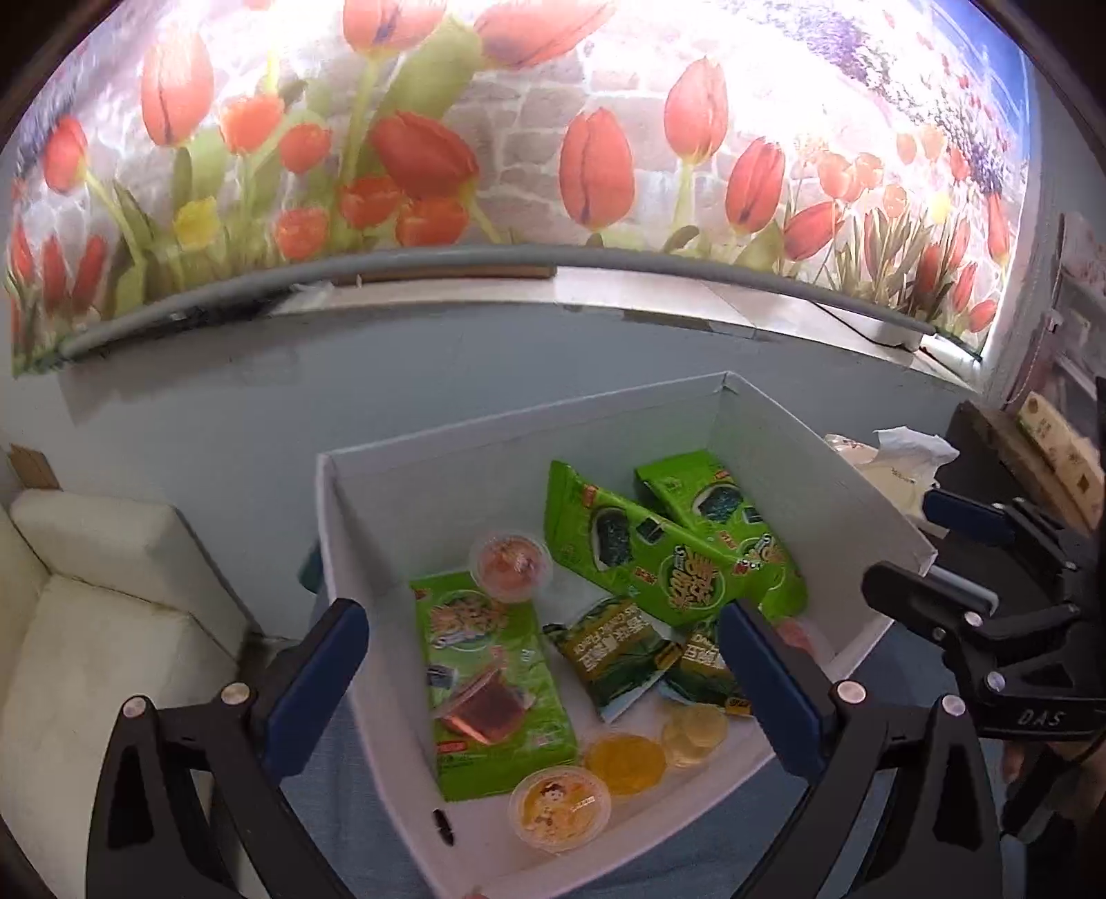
3D distance between the white box near (781, 442) and the pink jelly cup near (511, 561): 201 mm
further back: the white box or the orange cartoon-lid cup near (560, 809): the white box
true width of the pink jelly cup near (511, 561): 46 mm
deeper object, the pink jelly cup near (511, 561) vs the orange jelly near (625, 761): the pink jelly cup
the small reddish-brown jelly near (480, 712) distance to camera: 198 mm
